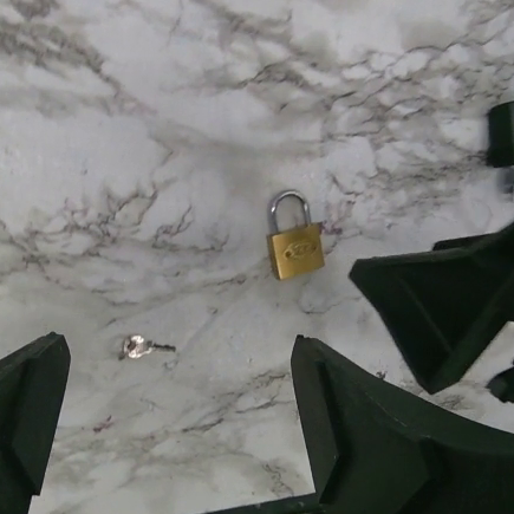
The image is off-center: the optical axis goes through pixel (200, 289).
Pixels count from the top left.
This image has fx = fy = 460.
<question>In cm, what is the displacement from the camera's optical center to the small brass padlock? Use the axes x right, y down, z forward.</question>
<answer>6.5, -2.3, 31.3</answer>
